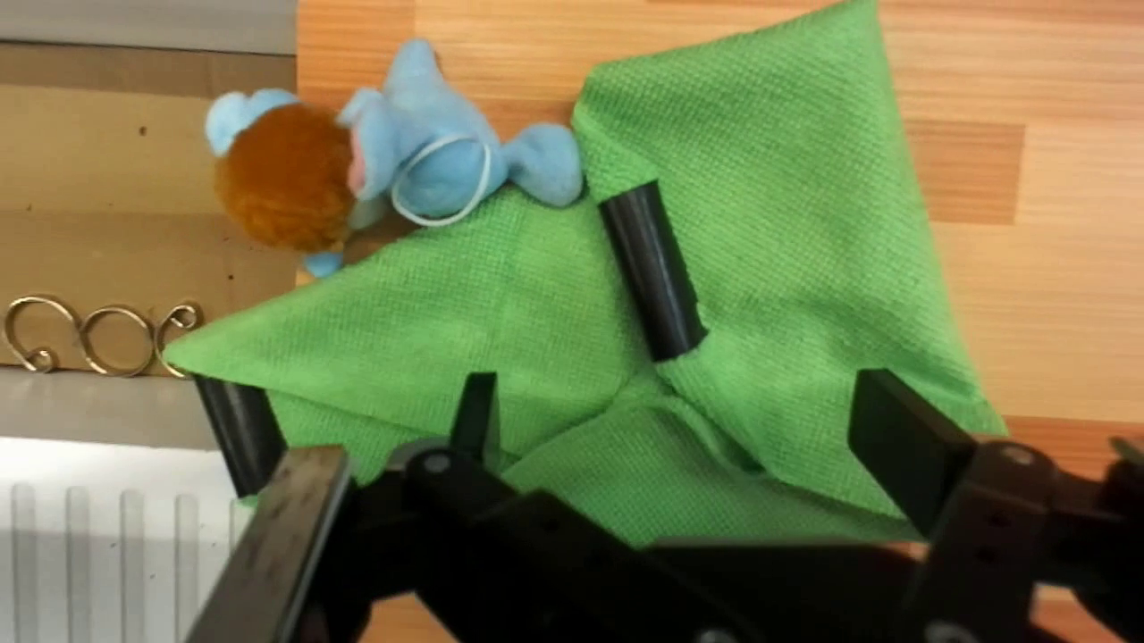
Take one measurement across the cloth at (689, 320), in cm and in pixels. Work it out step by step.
Physical size ≈ 19.0 cm
Edge pixels: (290, 441), (933, 247)
Apparent size = √((933 − 290)² + (441 − 247)²) = 672 px
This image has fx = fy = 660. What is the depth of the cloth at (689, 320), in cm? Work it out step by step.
Distance = focal length × physical size / apparent size = 660 × 19.0 / 672 = 18.7 cm
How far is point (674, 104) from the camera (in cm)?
17.9
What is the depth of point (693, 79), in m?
0.176
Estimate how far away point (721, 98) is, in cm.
17.7
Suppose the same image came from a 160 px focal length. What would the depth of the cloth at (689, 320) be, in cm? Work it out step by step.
Distance = focal length × physical size / apparent size = 160 × 19.0 / 672 = 4.5 cm
